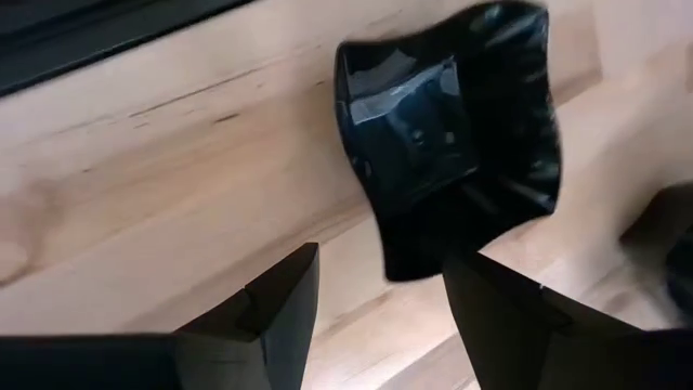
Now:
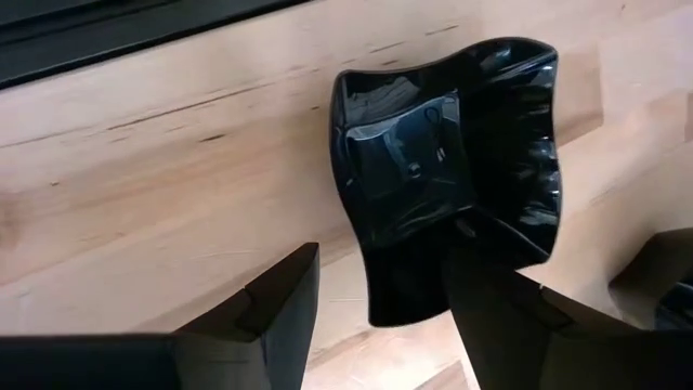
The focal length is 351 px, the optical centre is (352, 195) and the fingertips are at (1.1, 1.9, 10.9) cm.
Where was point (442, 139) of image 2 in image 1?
[443, 104]
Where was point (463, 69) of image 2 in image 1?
[457, 35]
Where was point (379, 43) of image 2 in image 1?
[375, 15]
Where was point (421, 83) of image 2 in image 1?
[418, 53]
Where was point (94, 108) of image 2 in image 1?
[116, 97]
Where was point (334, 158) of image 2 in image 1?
[341, 131]
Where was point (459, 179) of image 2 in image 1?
[462, 142]
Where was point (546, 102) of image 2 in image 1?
[541, 62]
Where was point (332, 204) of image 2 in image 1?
[344, 174]
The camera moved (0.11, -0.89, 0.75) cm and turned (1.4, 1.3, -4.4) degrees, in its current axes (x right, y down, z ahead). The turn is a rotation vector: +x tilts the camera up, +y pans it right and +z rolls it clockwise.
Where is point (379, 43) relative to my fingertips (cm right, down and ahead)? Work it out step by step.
In image 1: (375, 15)
Lens distortion: small, but the parallax is too slight for a reliable depth
Depth ~ 13.3 cm
Right of the camera = (x - centre x) * depth / focal length = (379 - 352) * 13.3 / 351 = 1.0 cm
Down from the camera = (y - centre y) * depth / focal length = (43 - 195) * 13.3 / 351 = -5.8 cm
Offset = (right, down, depth) - fingertips = (1.0, -5.8, 13.3) - (1.1, 1.9, 10.9) = (-0.1, -7.7, 2.4) cm
Between the fingers? no
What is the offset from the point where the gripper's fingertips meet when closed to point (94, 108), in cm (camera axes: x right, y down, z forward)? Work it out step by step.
In image 1: (116, 97)
Lens distortion: small
With the camera's turn undone = (116, 97) rotated by (-1.4, -1.3, 4.4) degrees = (114, 87)
Shift in y = 87 - 108 = -21 px
Pixels from centre = 87 - 195 = -108 px
Depth = (focal length * move down - pixels from centre * move ahead) / shift = (351 * (-0.89) - (-108) * 0.75) / (-21) = (-312.39 - (-81)) / (-21) = -231.39 / (-21) = 11.0 cm
Right of the camera = (x - centre x) * depth / focal length = (94 - 352) * 11.0 / 351 = -8.1 cm
Down from the camera = (y - centre y) * depth / focal length = (108 - 195) * 11.0 / 351 = -2.7 cm
Offset = (right, down, depth) - fingertips = (-8.1, -2.7, 11.0) - (1.1, 1.9, 10.9) = (-9.2, -4.6, 0.1) cm
Between the fingers? no
